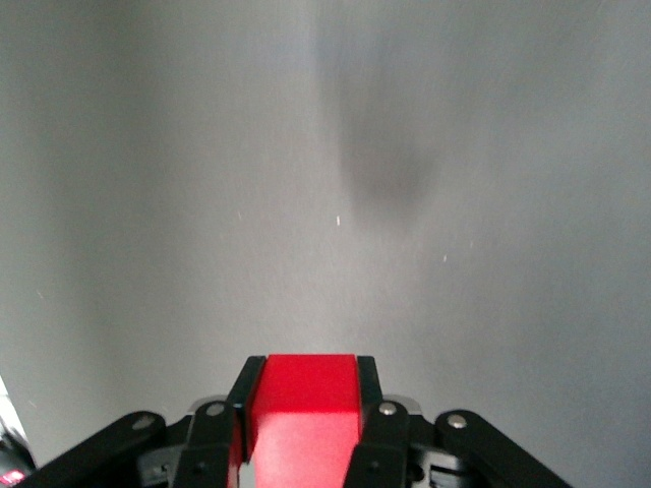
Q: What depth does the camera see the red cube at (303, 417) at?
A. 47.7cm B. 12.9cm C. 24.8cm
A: B.
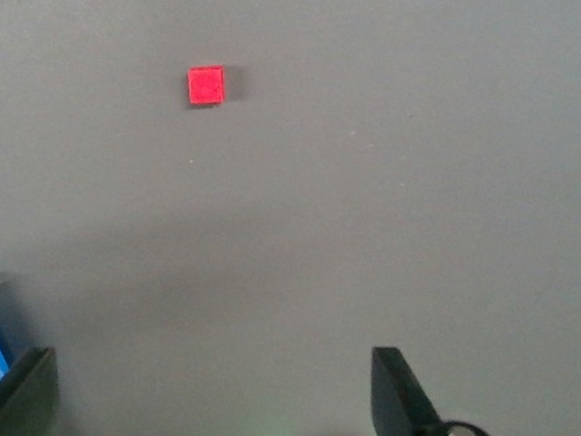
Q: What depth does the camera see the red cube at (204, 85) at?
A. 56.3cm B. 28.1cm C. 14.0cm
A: A.
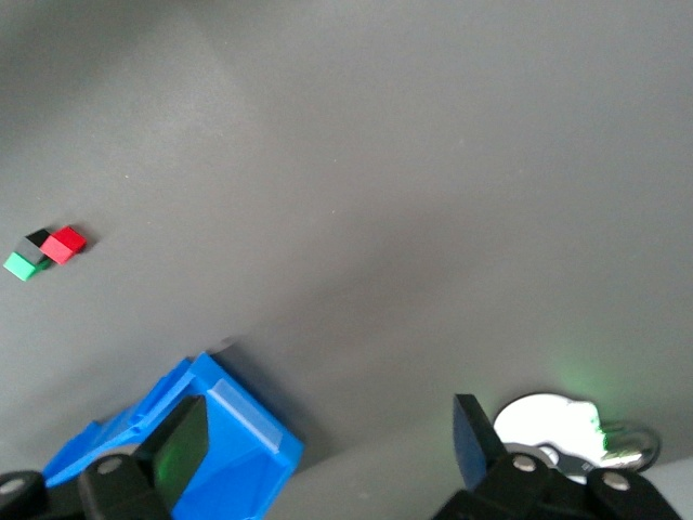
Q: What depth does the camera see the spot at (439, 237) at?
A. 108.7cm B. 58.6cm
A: B.
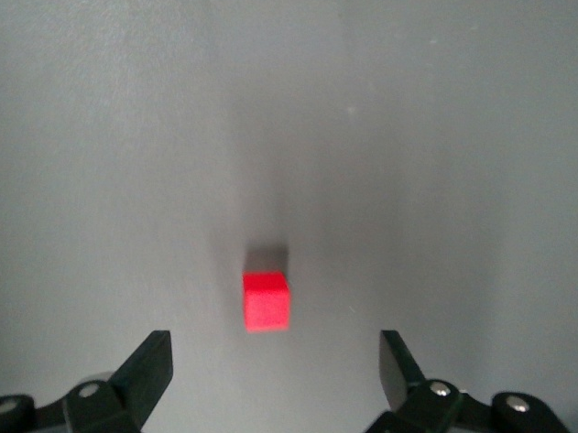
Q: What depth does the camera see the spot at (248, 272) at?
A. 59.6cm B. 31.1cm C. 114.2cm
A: B.
